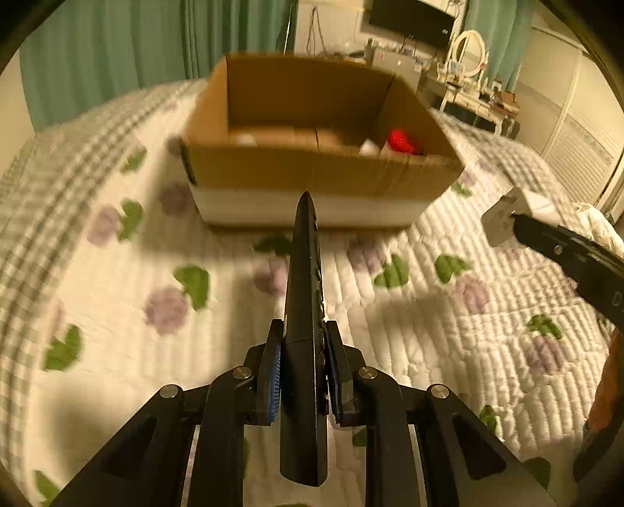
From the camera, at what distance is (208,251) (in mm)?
205

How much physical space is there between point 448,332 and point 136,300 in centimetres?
27.2

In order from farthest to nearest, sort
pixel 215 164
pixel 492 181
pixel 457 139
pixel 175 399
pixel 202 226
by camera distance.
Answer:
pixel 457 139
pixel 492 181
pixel 202 226
pixel 215 164
pixel 175 399

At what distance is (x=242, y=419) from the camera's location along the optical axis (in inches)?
2.52

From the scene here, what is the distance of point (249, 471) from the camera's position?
11.2cm

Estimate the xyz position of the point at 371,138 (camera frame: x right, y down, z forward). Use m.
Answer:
(0.101, -0.192, 0.310)

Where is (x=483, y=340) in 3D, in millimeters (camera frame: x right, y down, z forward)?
(175, 71, 176)

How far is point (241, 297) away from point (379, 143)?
28.1cm

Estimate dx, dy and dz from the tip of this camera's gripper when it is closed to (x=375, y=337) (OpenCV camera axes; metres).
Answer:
(0.060, 0.022, 0.053)

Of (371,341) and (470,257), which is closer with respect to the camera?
(371,341)

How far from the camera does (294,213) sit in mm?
199

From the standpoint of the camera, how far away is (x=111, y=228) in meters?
0.17

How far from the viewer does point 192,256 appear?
0.20 meters

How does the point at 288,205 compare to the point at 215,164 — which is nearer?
the point at 215,164

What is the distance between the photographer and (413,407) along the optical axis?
0.06m

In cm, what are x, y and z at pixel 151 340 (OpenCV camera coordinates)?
(-11.3, 5.5, 14.7)

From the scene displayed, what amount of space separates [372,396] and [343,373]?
1.5cm

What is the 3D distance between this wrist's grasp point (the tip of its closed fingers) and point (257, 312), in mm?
62

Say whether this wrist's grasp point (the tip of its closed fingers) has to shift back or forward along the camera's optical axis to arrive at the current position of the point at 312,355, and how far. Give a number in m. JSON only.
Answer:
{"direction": "back", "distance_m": 0.043}

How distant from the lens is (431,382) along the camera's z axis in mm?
163

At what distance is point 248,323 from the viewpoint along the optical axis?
17.5cm

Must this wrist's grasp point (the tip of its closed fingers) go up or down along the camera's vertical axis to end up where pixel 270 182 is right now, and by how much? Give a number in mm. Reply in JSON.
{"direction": "up", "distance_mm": 95}

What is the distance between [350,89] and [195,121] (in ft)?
0.74

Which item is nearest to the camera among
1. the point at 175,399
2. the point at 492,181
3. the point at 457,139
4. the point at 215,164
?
the point at 175,399

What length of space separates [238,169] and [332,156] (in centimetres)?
6.3

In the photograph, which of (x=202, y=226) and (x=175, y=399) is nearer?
(x=175, y=399)

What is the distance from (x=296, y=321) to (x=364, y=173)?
0.12m
